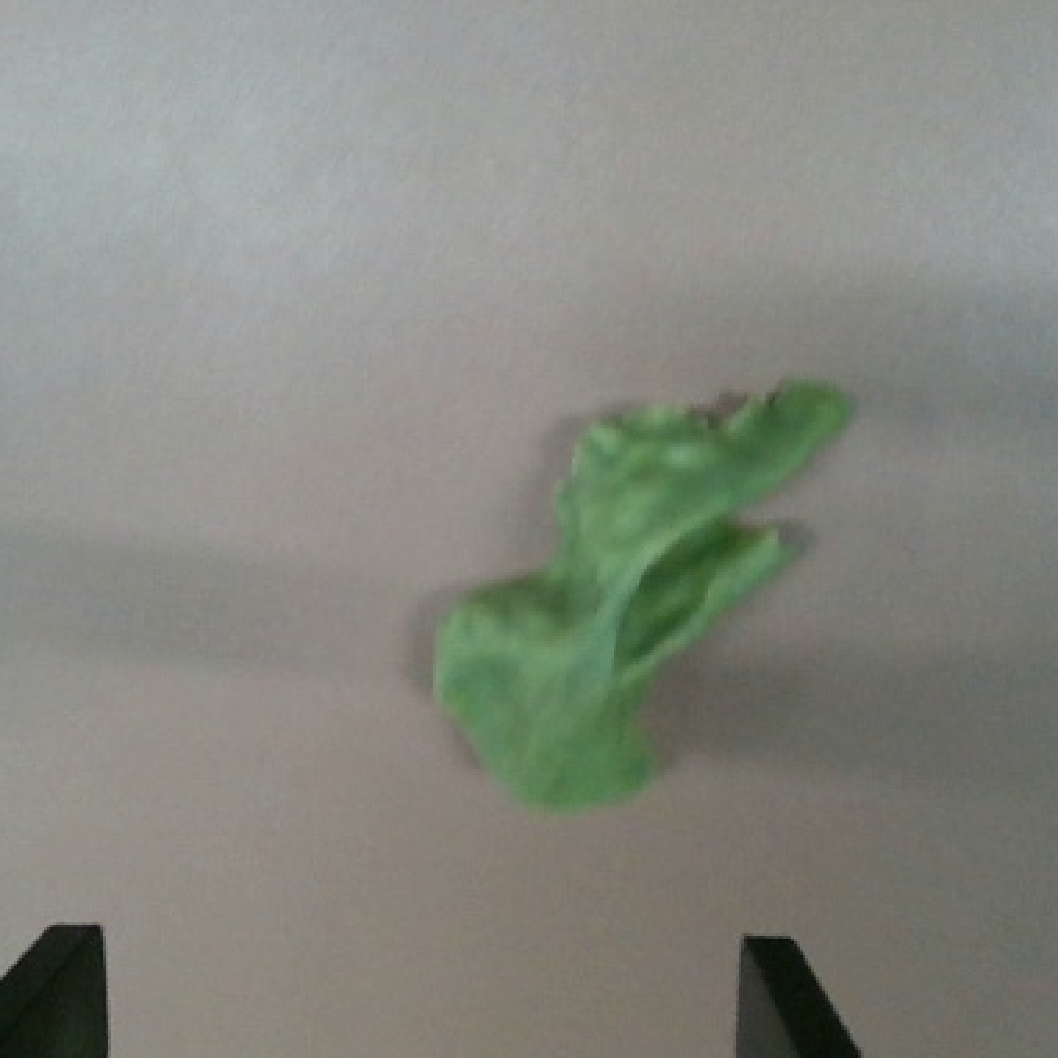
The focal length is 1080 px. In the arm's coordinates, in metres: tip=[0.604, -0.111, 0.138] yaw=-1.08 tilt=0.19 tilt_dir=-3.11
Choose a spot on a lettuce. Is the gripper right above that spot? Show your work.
Lettuce: at (631, 595)
Going straight down, the gripper lands at: (492, 696)
Error right in the image ≈ 0.035 m
Error up in the image ≈ 0.032 m
Image right, in the arm's axes = (cos(yaw), sin(yaw)) = (cos(-1.08), sin(-1.08)) = (0.471, -0.882)
Image up, in the arm's axes = (-sin(yaw), cos(yaw)) = (0.882, 0.471)
Move = error right × image right + error up × image up = 0.035 × (0.471, -0.882) + 0.032 × (0.882, 0.471) = (0.045, -0.016) m
New position = tip + move = (0.604, -0.111) + (0.045, -0.016) = (0.649, -0.127) m
Length of the move = √(0.045² + (-0.016)²) = 0.048 m
Lined up (within 0.02 m)? 0.048 ≥ 0.02, so no
